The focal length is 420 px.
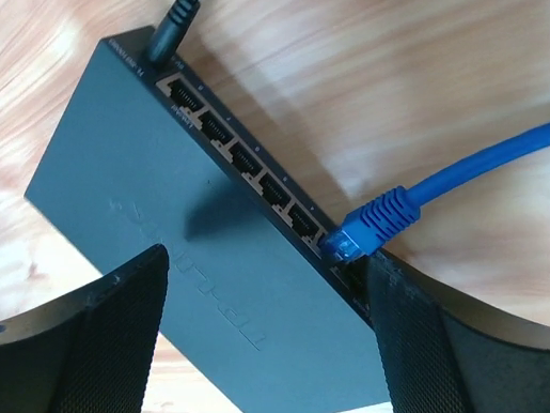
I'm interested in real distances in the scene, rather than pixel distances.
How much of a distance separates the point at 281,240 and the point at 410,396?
5.7 cm

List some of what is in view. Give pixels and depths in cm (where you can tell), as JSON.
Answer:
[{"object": "blue cable", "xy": [487, 159]}, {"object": "blue plug", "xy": [370, 224], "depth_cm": 12.3}, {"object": "black power lead", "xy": [183, 10], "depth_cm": 12.0}]

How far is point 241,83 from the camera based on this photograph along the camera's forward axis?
0.139 metres

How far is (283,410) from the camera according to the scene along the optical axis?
0.183m

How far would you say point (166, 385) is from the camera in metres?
0.279

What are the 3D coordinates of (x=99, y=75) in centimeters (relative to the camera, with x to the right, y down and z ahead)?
(-5.5, -4.1, 12.8)

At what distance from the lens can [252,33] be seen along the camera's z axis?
0.421ft

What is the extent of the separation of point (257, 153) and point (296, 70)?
0.102 ft

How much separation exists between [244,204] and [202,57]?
53 millimetres

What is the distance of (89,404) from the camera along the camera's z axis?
0.083 metres

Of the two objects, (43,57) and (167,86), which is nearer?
(167,86)

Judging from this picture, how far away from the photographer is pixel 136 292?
111mm

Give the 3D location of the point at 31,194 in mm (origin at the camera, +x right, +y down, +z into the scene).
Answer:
(-105, -5, 175)

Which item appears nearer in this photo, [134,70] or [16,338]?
[16,338]

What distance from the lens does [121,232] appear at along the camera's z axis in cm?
16.3

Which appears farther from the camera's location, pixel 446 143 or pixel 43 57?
pixel 43 57

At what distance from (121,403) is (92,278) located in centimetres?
16.3

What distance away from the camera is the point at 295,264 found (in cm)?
13.6
